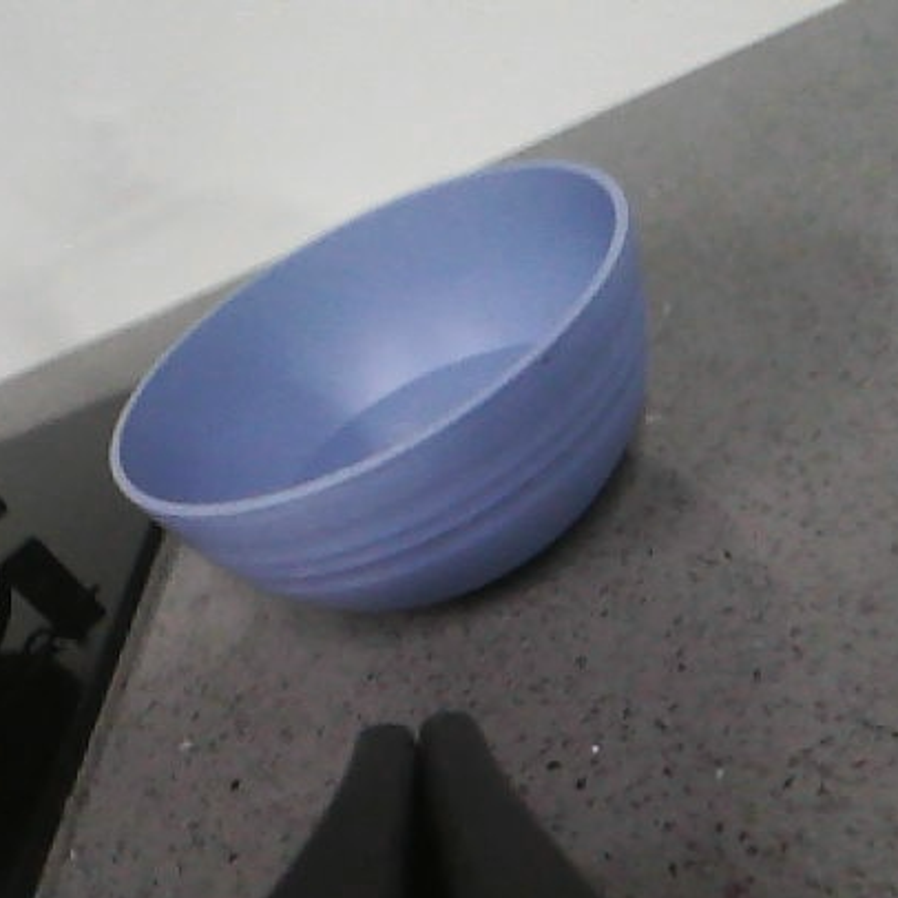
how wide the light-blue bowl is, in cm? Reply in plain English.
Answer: 12.0 centimetres or so.
